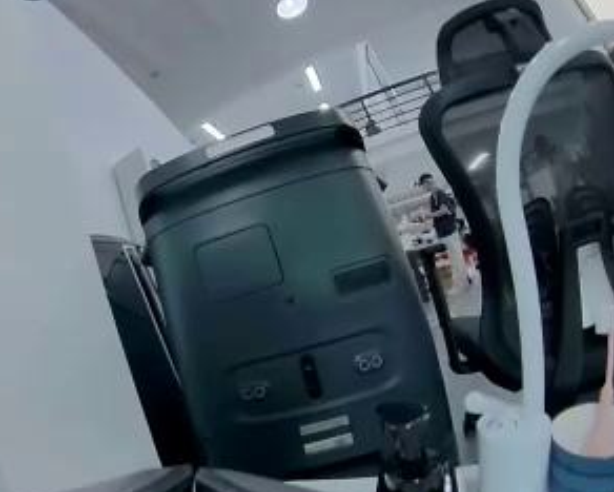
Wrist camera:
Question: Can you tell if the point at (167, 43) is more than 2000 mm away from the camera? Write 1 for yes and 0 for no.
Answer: 1

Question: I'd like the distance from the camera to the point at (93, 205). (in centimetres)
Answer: 158.2 cm.

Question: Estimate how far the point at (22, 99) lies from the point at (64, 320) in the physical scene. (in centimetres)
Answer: 35.8 cm.

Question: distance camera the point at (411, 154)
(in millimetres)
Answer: 5947 mm.

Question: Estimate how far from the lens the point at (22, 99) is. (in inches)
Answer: 14.0 in.

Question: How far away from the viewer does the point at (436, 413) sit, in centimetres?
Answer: 59.9 cm.

